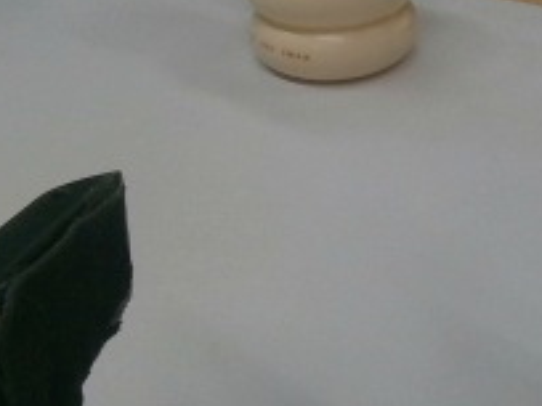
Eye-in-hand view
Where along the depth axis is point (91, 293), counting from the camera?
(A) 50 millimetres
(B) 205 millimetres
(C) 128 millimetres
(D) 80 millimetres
D
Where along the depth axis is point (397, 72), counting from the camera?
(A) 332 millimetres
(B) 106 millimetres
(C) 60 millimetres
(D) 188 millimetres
A
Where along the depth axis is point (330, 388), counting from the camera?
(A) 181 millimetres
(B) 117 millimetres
A
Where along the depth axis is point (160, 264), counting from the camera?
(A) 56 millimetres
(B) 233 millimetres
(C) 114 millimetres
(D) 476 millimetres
B
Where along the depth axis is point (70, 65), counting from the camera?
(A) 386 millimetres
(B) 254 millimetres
A
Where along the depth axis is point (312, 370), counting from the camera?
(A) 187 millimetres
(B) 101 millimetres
A
